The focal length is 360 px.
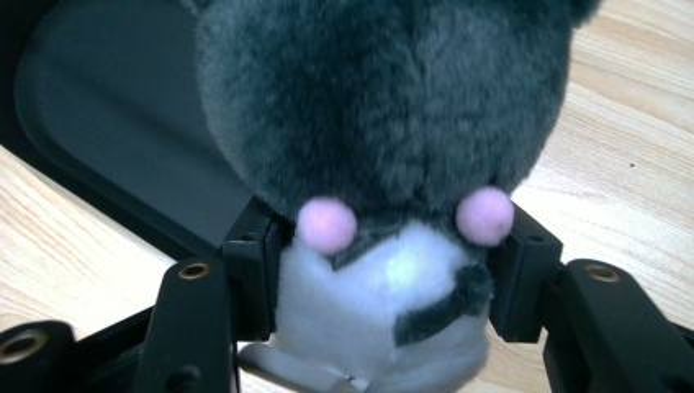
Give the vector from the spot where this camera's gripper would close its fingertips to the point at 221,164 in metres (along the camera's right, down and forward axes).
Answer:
(-0.083, -0.025, 0.099)

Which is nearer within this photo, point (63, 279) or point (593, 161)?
point (593, 161)

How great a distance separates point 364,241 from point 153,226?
179 mm

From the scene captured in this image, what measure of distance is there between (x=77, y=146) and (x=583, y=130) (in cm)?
30.4

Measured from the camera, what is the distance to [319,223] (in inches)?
2.88

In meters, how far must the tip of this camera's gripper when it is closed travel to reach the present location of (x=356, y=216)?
0.037

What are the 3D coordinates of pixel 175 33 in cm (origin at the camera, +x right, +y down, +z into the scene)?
(-11.2, -10.7, 23.3)

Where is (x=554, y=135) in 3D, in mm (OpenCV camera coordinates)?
(114, -34, 194)

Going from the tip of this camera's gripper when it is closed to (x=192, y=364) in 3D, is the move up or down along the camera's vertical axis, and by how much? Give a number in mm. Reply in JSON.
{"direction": "down", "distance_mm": 17}

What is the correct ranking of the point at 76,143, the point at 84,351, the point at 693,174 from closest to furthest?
the point at 84,351
the point at 693,174
the point at 76,143

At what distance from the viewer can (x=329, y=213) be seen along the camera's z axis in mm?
73

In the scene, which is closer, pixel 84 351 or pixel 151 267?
pixel 84 351

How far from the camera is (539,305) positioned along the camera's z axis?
76 mm

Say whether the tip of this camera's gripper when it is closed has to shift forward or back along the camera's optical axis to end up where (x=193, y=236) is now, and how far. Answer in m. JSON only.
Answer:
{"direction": "forward", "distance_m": 0.093}

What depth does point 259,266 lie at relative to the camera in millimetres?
75

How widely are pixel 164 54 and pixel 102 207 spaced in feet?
0.343

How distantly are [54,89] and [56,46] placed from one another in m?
0.032

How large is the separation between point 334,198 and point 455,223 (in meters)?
0.027

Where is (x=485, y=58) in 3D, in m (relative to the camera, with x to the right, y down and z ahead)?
(0.026, -0.026, 0.066)

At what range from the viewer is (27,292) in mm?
211

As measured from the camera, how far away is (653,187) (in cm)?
18.3

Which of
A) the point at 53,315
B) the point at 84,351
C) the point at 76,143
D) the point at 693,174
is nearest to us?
the point at 84,351

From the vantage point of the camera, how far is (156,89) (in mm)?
227

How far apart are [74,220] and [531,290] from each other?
9.87 inches

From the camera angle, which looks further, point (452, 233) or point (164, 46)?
point (164, 46)

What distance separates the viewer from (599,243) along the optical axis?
0.180m

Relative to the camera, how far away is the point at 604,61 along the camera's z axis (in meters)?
0.199
